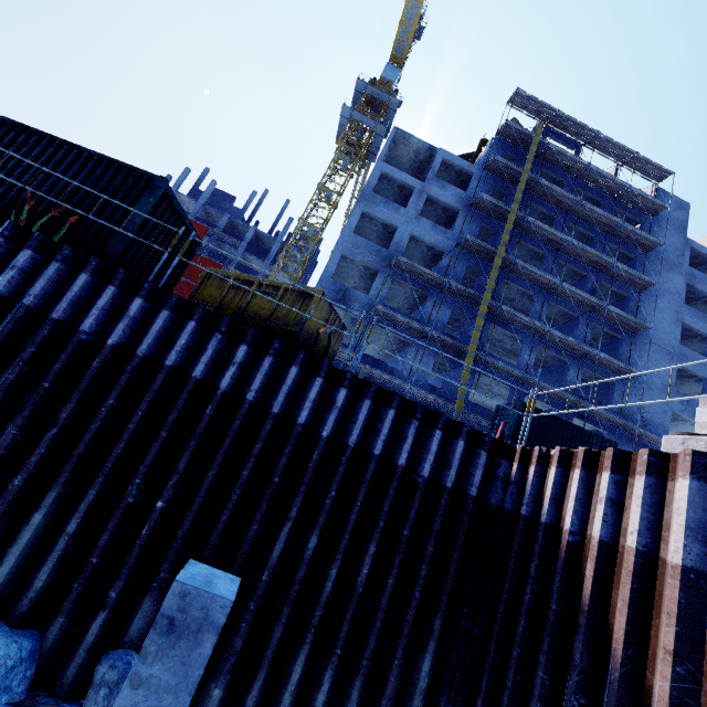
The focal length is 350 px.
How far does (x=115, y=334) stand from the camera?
6074 millimetres

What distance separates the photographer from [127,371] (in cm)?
597

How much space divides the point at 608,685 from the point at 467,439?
3.70 m

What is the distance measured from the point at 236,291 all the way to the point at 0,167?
18.5ft

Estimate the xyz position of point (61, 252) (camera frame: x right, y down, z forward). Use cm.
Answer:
(-514, -178, 622)

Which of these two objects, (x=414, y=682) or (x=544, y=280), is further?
(x=544, y=280)

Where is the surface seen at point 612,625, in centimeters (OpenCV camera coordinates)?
(305, 320, 416)

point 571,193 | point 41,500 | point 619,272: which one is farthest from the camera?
point 571,193

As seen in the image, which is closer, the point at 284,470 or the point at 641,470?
the point at 641,470

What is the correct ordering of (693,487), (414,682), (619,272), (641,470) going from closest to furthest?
1. (693,487)
2. (641,470)
3. (414,682)
4. (619,272)

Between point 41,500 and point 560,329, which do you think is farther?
point 560,329

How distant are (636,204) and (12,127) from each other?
40.9 m

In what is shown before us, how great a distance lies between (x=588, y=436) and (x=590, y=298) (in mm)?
11909

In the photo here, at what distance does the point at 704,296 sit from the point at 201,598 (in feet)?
147

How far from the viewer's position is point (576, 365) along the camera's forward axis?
2666 cm

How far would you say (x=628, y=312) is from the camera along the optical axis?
94.8ft

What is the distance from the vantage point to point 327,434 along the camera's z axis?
6.37m

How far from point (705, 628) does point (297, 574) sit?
196 inches

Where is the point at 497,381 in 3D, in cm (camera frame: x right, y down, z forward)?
(1021, 199, 2503)

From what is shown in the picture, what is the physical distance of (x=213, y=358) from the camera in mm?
6355

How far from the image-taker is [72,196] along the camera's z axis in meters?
7.73

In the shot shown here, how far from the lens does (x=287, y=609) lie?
561cm

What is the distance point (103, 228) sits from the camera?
7.56m
